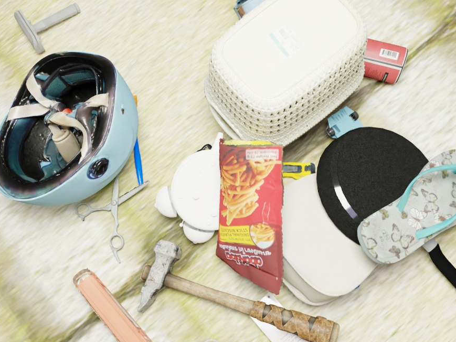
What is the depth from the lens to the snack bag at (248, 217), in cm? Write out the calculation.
Opposite edges: (254, 141), (254, 283)
Actual size across the view ≈ 20.6 cm
Size in pixels = 283 - 141 = 142 px
Focal length ≈ 480 px
Distance from the camera = focal length * actual size / size in pixels = 480 * 20.6 / 142 = 69.6 cm
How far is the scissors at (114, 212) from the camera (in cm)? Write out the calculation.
Opposite edges: (148, 180), (118, 262)
Actual size across the view ≈ 15.0 cm
Size in pixels = sqrt((148 - 118)^2 + (262 - 180)^2) = 87 px
Distance from the camera = focal length * actual size / size in pixels = 480 * 15.0 / 87 = 82.8 cm
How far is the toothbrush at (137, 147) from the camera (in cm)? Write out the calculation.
Opposite edges: (134, 95), (141, 184)
Actual size across the view ≈ 15.9 cm
Size in pixels = sqrt((141 - 134)^2 + (184 - 95)^2) = 89 px
Distance from the camera = focal length * actual size / size in pixels = 480 * 15.9 / 89 = 85.8 cm
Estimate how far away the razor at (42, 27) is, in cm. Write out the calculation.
Opposite edges: (26, 36), (77, 4)
Actual size across the view ≈ 11.7 cm
Size in pixels = sqrt((77 - 26)^2 + (36 - 4)^2) = 60 px
Distance from the camera = focal length * actual size / size in pixels = 480 * 11.7 / 60 = 93.6 cm
